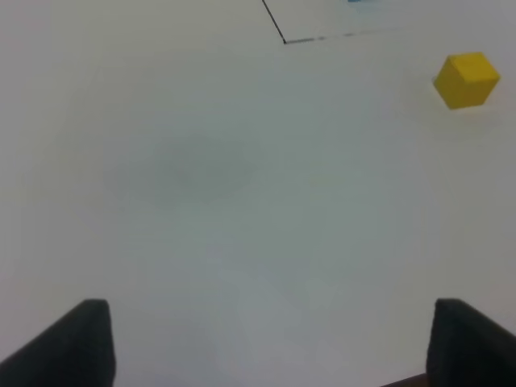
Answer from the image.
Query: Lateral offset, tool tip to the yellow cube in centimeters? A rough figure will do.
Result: Just about 19 cm to the right.
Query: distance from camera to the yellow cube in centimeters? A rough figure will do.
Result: It's roughly 46 cm from the lens.
